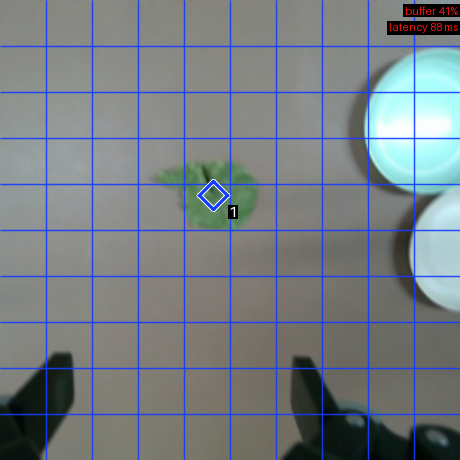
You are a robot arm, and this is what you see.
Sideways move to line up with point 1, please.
Right: 2.0 centimeters
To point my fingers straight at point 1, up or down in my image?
Up
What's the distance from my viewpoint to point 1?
About 54.5 centimeters
